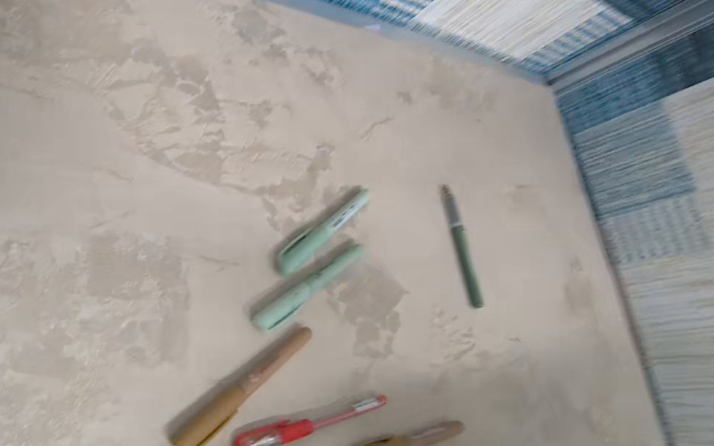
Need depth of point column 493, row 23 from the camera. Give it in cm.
74 cm
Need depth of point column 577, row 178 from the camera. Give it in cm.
85 cm
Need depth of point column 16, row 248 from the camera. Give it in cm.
24 cm
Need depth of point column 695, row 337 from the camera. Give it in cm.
83 cm
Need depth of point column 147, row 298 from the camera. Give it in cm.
30 cm
